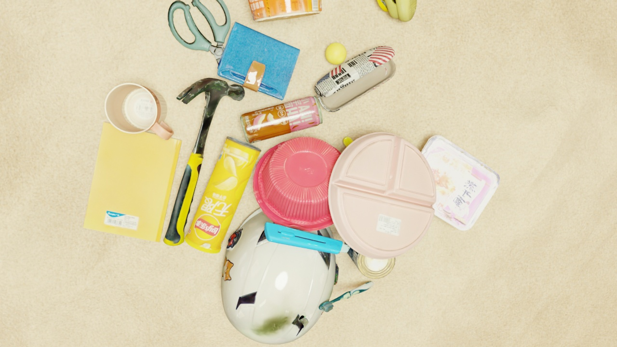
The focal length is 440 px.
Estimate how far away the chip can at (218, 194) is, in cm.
83.1
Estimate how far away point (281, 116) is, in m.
0.800
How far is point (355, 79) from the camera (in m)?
0.782
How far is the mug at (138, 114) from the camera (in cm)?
77.6
